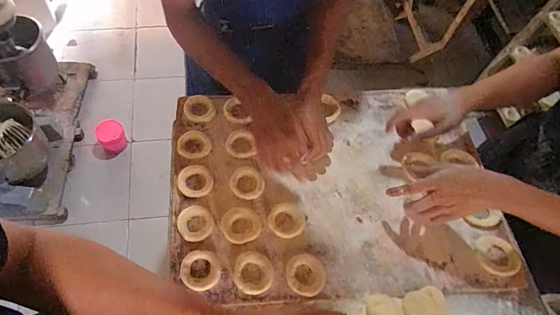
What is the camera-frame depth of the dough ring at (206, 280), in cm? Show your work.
Opposite edges: (179, 271), (221, 271)
Actual size parallel to the image plane ~ 7.0 cm
Apparent size = 221 - 179 = 42 px
Focal length ~ 370 px
Distance = focal length * actual size / apparent size = 370 * 7.0 / 42 = 61.7 cm
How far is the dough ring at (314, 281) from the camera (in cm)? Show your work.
Opposite edges: (306, 253), (306, 297)
Actual size parallel to the image plane ~ 7.3 cm
Apparent size = 297 - 253 = 44 px
Distance = focal length * actual size / apparent size = 370 * 7.3 / 44 = 61.4 cm
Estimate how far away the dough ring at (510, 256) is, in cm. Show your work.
Opposite edges: (476, 256), (520, 256)
Actual size parallel to the image plane ~ 7.7 cm
Apparent size = 520 - 476 = 44 px
Distance = focal length * actual size / apparent size = 370 * 7.7 / 44 = 64.8 cm
